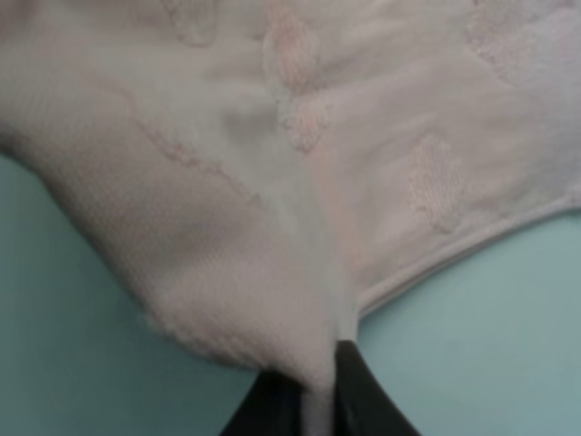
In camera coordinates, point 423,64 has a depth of 18.7cm.
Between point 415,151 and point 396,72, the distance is 2.7cm.
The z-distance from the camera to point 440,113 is 18.9cm.
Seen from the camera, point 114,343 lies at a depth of 18.2cm.
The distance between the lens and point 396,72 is 18.5cm.
